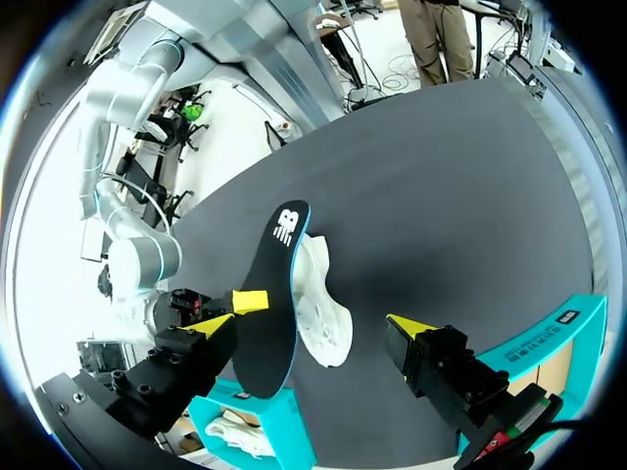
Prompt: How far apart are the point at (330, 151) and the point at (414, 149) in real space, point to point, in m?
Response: 0.211 m

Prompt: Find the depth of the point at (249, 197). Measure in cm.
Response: 59.2 cm

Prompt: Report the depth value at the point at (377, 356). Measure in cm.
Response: 36.1 cm

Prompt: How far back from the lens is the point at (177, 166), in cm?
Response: 253.8 cm

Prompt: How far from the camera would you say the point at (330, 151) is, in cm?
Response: 49.4 cm

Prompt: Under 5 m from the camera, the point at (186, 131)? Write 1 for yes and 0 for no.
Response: 1

